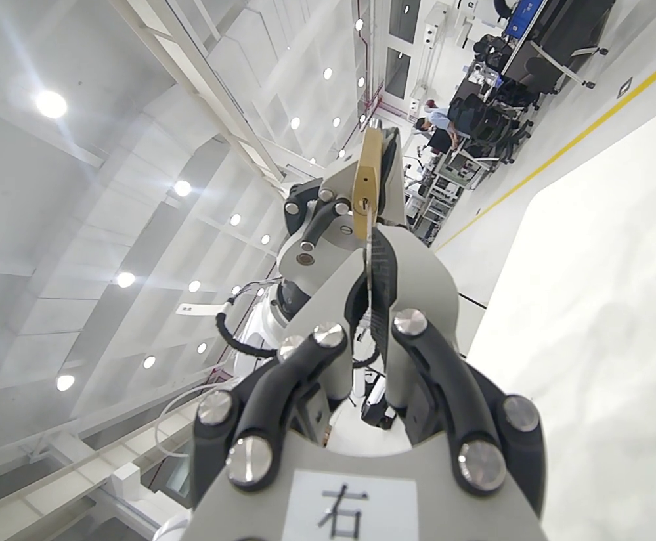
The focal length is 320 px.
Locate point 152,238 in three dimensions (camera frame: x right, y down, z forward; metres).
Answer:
(-2.584, -0.498, 4.659)

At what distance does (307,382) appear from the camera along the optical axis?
0.304 feet

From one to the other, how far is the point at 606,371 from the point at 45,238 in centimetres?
471.3

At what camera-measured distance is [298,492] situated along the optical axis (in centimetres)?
6.8

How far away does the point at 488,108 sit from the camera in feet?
14.071

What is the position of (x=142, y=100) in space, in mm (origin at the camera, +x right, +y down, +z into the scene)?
(-2309, -2117, 3739)

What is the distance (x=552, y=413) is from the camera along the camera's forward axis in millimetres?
306

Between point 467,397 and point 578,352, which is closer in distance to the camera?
point 467,397

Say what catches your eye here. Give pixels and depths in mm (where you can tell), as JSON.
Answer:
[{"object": "keyhole", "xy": [363, 203], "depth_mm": 191}, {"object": "key", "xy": [368, 266]}]

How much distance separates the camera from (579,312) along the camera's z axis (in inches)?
12.99

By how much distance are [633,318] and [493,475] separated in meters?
0.306

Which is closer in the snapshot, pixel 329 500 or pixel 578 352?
pixel 329 500

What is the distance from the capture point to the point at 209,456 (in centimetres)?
8.0

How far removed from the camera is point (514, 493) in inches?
2.48

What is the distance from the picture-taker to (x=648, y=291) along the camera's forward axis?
0.819ft

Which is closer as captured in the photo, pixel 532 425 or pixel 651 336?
pixel 532 425

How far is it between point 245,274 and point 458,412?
7.185 meters

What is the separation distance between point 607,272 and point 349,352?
362 mm
